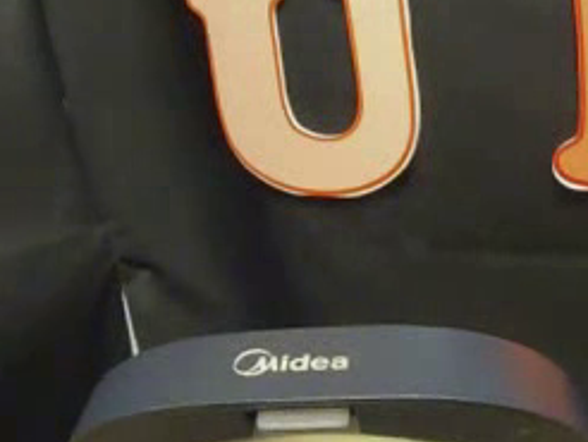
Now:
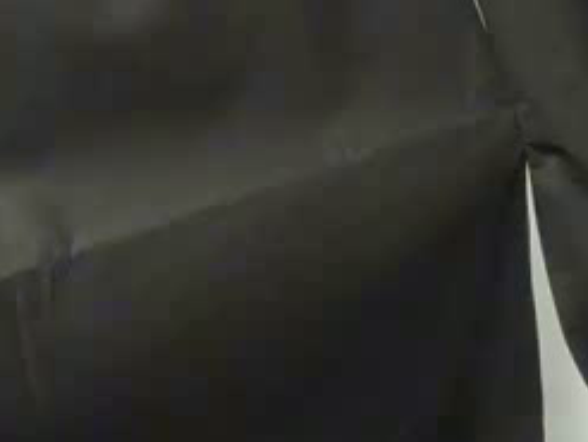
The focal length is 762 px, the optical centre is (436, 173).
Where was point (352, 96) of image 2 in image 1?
out of view
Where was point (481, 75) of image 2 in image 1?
[66, 190]
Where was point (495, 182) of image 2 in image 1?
[83, 299]
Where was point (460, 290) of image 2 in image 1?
[49, 399]
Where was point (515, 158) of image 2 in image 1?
[105, 274]
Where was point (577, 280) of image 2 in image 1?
hidden
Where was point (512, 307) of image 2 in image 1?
hidden
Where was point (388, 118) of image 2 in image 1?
out of view
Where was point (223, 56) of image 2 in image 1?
out of view
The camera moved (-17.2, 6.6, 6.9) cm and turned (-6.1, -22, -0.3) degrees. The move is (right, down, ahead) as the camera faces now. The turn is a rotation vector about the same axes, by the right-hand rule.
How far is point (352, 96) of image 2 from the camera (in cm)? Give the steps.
Same point in image 1: out of view, so can't triangulate
Depth: about 83.1 cm
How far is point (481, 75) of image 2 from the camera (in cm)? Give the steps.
Same point in image 1: (66, 190)
Lens distortion: too large to triangulate
Depth: about 102.0 cm
